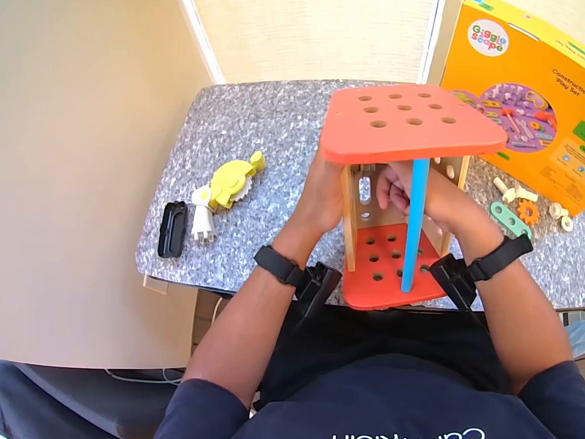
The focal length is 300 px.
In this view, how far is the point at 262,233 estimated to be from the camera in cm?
51.9

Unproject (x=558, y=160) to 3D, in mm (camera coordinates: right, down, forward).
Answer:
(458, -112, 363)

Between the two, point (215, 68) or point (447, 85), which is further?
point (215, 68)

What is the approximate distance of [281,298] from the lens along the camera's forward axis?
336mm

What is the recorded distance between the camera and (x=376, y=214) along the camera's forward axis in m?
0.46

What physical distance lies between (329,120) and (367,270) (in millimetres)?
230

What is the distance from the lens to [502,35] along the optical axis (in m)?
0.28

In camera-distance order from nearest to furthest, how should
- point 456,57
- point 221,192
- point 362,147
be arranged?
point 362,147 → point 456,57 → point 221,192

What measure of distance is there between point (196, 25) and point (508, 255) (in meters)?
1.10

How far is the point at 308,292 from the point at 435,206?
17.6cm

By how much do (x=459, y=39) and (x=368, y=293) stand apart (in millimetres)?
406

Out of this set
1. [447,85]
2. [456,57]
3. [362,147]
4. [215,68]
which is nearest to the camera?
[362,147]

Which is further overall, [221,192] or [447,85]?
[221,192]

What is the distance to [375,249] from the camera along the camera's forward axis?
439 mm

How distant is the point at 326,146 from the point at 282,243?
133 mm

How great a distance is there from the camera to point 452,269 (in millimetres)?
308

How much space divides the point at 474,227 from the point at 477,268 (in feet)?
0.15

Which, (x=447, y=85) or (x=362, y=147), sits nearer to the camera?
(x=362, y=147)

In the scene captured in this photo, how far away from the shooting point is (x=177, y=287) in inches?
33.88

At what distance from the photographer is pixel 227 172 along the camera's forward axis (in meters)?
0.54

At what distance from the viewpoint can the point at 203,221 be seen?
1.680 ft

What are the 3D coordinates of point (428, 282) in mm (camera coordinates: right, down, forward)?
(189, 90, 383)

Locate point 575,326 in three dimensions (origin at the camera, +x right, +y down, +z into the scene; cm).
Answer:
(103.9, 40.7, 68.2)
